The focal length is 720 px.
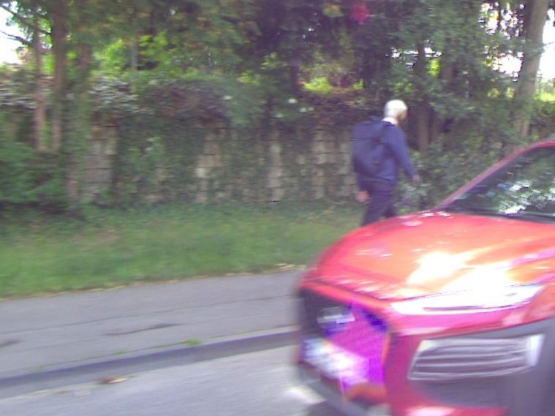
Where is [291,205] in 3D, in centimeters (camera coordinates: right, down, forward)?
(23, -5, 1136)

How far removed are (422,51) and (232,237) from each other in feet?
15.2

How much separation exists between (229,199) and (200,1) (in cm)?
339

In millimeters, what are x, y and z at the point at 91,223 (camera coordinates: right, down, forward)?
(-2209, 157, 9133)

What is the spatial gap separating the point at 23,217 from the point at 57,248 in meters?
1.89

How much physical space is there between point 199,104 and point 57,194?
9.38ft

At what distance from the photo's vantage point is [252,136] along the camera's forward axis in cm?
1209

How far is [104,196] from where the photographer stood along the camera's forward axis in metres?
10.7

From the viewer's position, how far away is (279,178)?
12378 millimetres

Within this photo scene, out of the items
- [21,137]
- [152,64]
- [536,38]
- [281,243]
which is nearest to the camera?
[281,243]

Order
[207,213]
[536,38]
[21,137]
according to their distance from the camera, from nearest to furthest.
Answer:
[21,137]
[207,213]
[536,38]

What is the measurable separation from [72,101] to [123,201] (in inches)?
62.3

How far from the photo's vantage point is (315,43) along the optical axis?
11.4 meters

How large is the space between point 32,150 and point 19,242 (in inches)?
75.8

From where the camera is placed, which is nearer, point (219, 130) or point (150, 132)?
point (150, 132)

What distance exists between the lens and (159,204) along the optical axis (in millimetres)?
10543

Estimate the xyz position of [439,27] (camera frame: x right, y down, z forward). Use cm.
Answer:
(214, -230, 923)

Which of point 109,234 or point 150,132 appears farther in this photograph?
point 150,132

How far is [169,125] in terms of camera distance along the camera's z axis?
1131 centimetres

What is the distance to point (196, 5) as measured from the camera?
353 inches

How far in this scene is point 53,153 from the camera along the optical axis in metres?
9.65

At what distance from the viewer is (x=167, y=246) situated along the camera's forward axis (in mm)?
7713

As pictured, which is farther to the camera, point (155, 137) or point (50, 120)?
point (155, 137)
